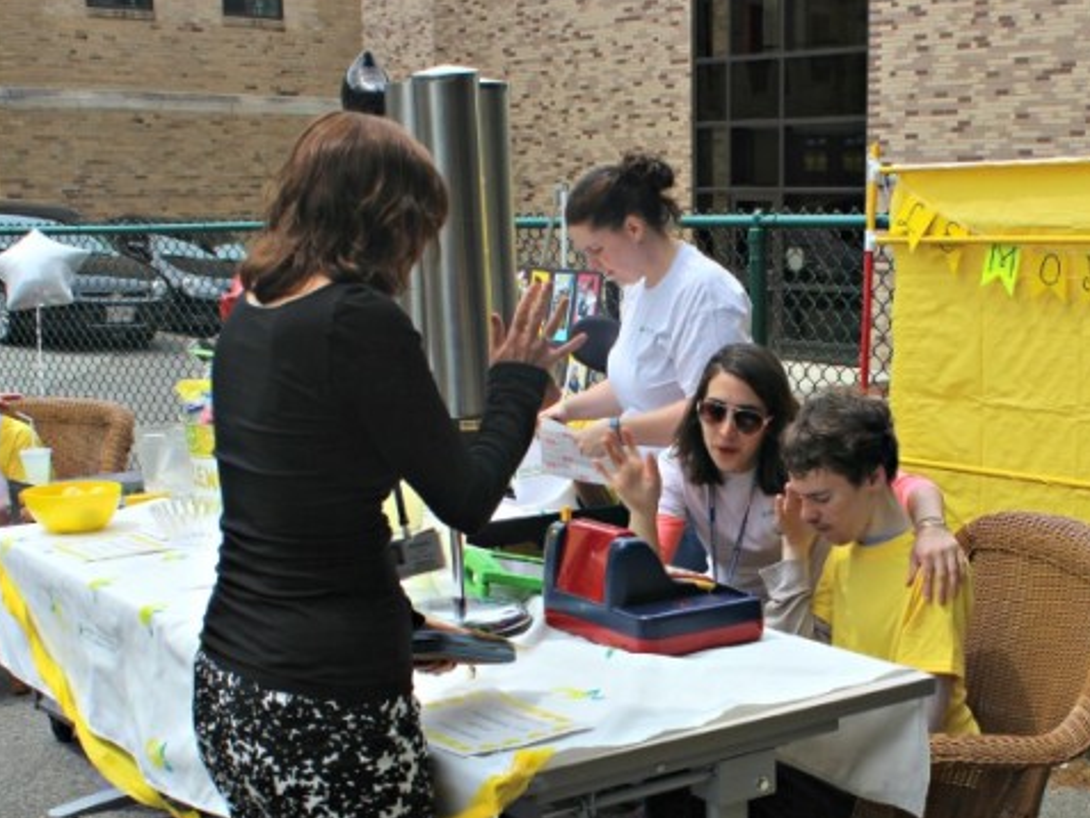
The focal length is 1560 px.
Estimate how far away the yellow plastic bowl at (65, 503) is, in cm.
415.6
